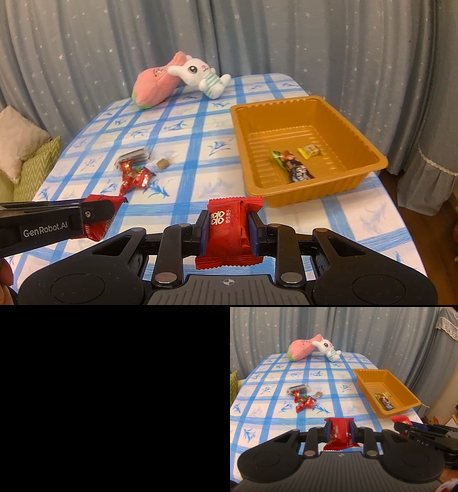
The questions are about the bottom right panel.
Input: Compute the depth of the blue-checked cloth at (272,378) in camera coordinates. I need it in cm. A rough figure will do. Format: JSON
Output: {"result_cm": 44}
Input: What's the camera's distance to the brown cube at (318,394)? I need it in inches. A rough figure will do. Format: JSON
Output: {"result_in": 15}
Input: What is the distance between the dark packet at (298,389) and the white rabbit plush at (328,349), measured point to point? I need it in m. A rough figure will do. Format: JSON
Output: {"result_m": 0.33}
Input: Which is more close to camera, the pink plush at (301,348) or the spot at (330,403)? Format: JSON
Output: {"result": "spot at (330,403)"}
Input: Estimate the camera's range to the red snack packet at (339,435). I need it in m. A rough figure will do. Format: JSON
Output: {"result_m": 0.12}
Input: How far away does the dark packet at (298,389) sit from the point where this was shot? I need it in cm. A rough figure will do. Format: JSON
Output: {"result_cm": 38}
